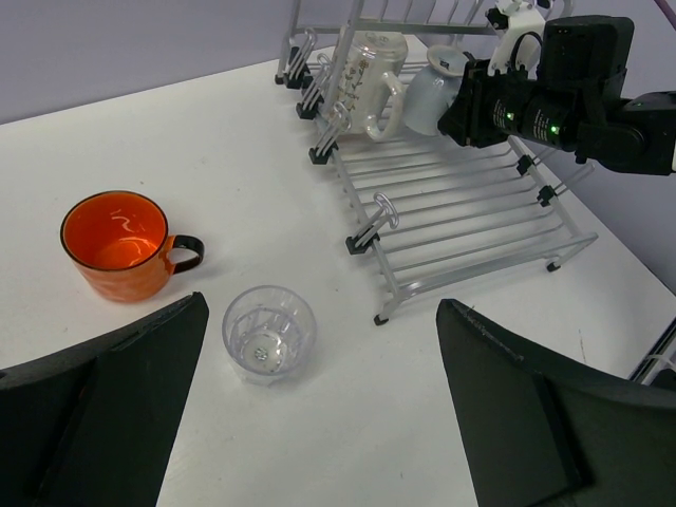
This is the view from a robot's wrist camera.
- If the gripper sweeps from the far left of the camera view to the far right, does it pass the orange mug at pixel [116, 238] after or before passing its current position?
- before
- If the image were flipped top-to-bottom, would the handle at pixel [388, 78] lie to the left or right of the orange mug at pixel [116, 238]?
- right
- Suppose someone nudged the handle farther from the gripper. In the camera's view, would it shift left or right?
- right
